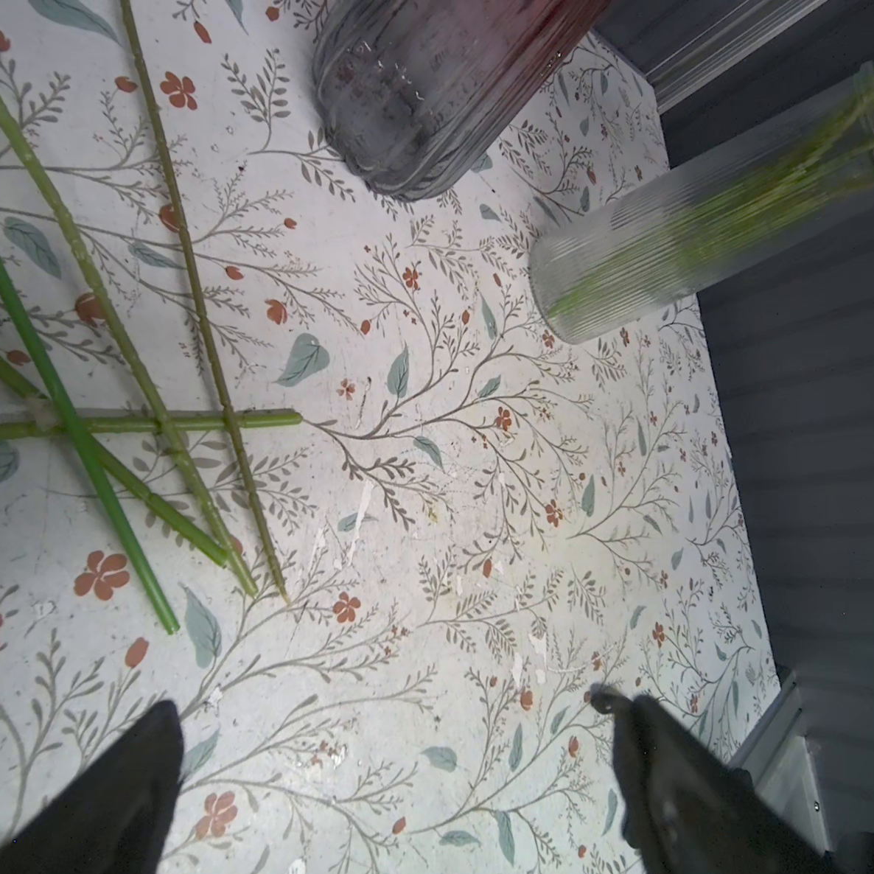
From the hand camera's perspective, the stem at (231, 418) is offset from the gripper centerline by 0.3cm up.
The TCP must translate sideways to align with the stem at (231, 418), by 6.9cm left.
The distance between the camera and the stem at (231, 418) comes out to 20.8cm.
